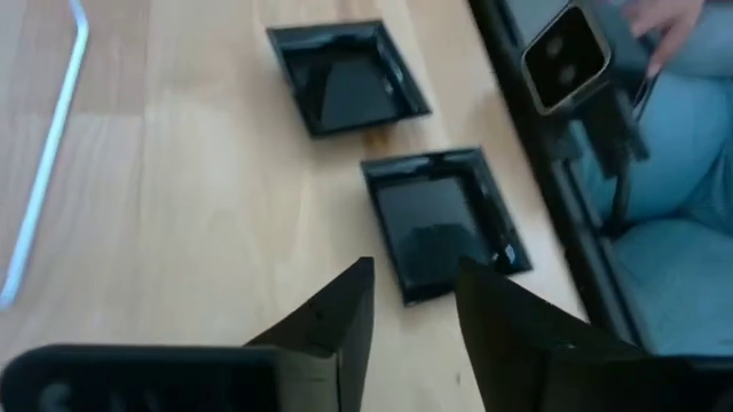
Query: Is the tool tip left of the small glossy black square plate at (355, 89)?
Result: Nope
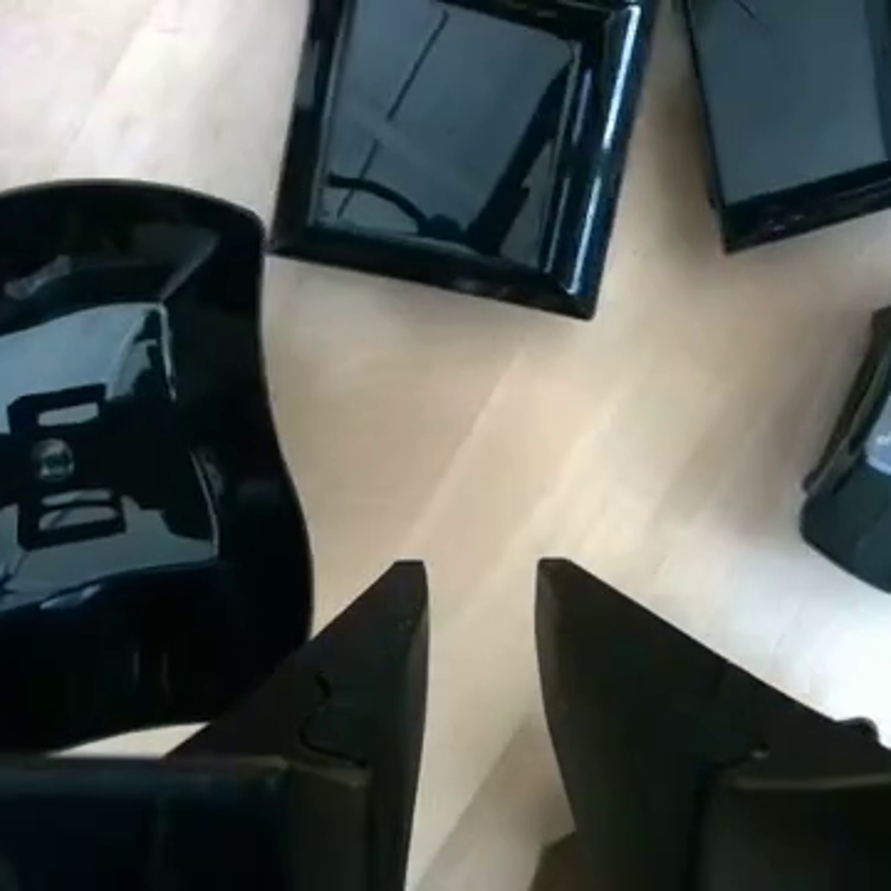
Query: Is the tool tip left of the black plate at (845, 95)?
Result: Yep
